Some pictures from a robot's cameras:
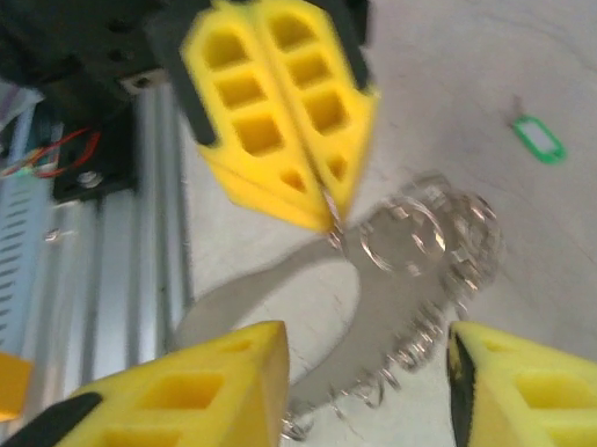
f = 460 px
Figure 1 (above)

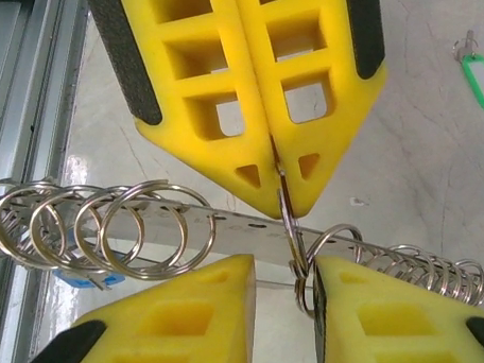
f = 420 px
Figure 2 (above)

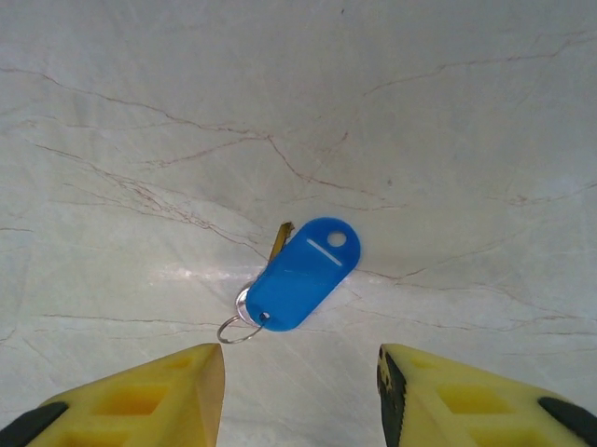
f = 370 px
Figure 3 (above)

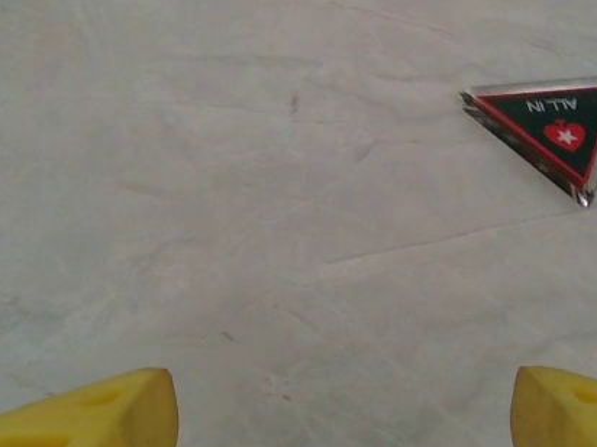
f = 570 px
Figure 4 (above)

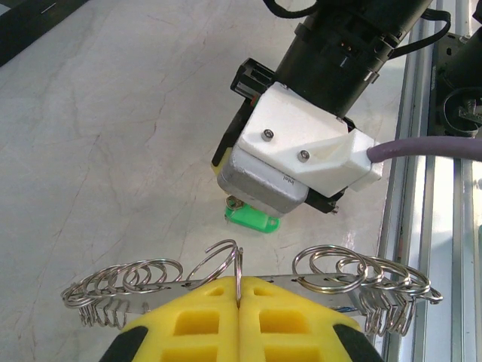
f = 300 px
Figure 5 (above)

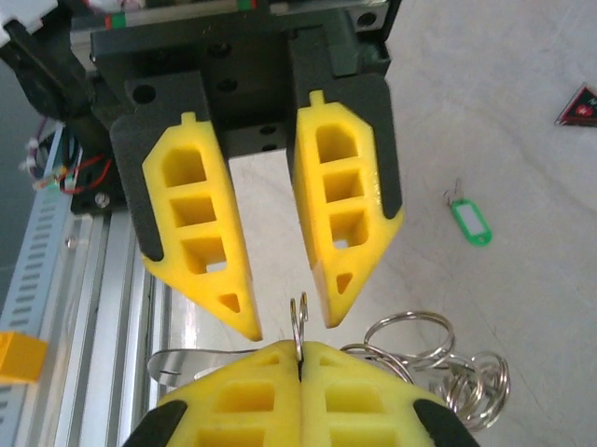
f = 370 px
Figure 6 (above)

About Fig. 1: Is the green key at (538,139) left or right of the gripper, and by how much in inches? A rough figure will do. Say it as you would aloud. right: five inches
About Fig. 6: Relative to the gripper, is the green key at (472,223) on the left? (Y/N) N
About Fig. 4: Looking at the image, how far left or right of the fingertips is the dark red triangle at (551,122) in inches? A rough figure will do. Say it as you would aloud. right: three inches
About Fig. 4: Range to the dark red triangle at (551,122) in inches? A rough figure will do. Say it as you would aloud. nine inches
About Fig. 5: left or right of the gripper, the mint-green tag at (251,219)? right
